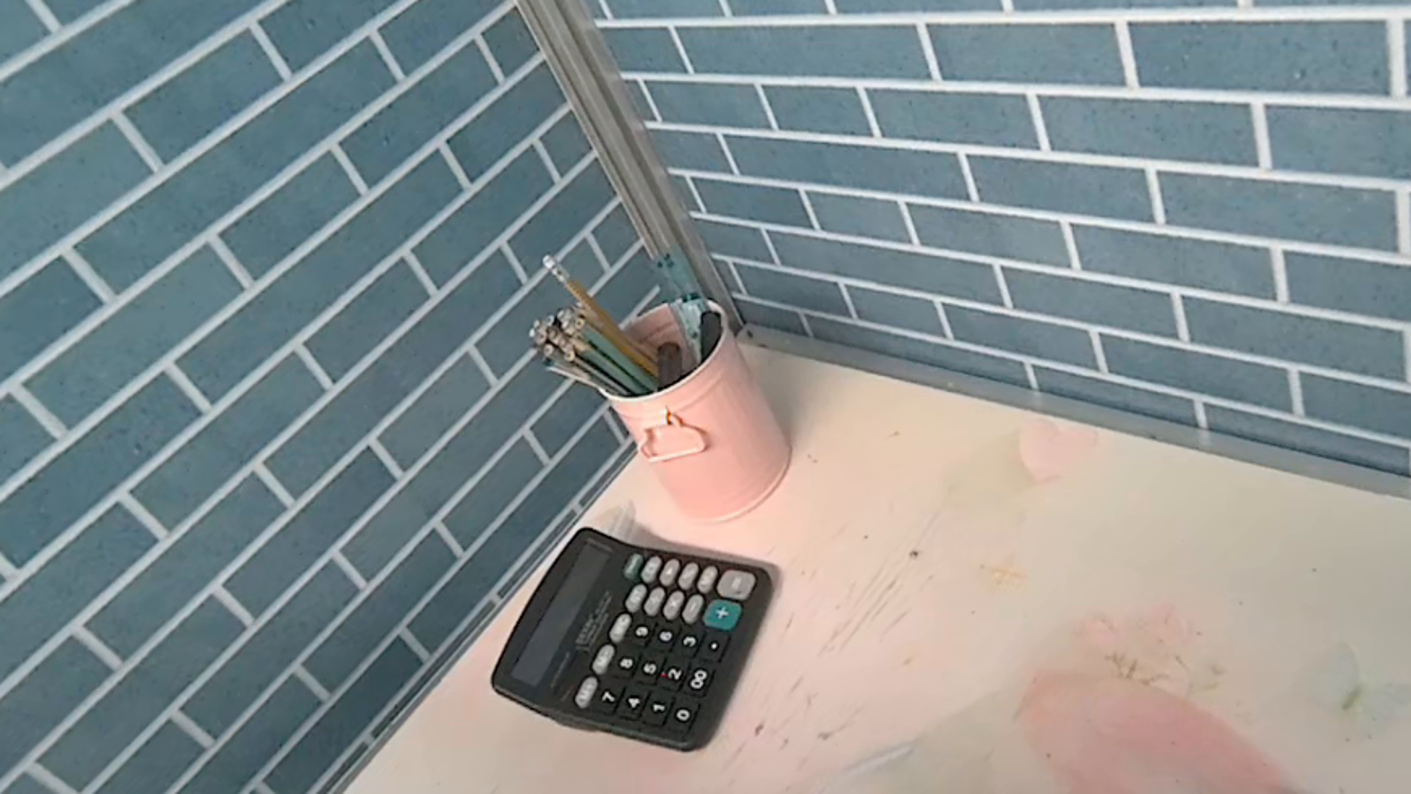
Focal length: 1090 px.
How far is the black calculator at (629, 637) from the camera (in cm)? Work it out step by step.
True size ≈ 11.4 cm
Edge pixels: (607, 731), (652, 547)
Size in the image = √((652 − 607)² + (731 − 547)²) = 189 px
Depth = focal length × true size / size in the image = 1090 × 11.4 / 189 = 65.7 cm
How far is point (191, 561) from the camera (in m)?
0.678
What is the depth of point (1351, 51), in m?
0.478
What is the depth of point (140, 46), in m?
0.611
